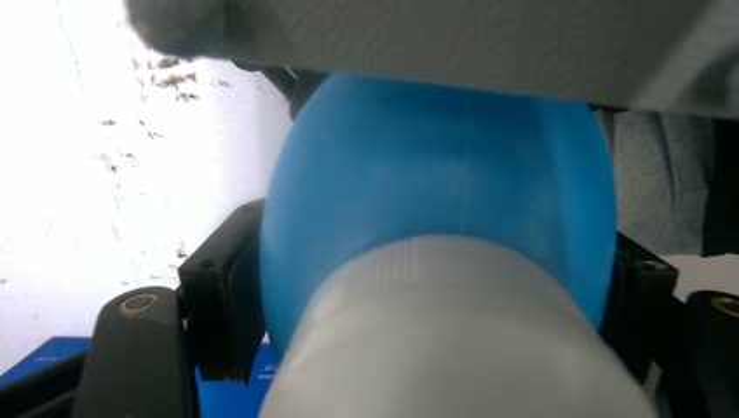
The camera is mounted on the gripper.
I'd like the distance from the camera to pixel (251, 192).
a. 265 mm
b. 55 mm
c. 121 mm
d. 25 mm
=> a
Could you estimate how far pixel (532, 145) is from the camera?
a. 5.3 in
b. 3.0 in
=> b
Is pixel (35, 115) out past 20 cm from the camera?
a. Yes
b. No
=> a
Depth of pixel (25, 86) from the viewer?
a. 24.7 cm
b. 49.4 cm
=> a
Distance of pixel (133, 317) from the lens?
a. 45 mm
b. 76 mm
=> b
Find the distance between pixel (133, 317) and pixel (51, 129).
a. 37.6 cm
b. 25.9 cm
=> b
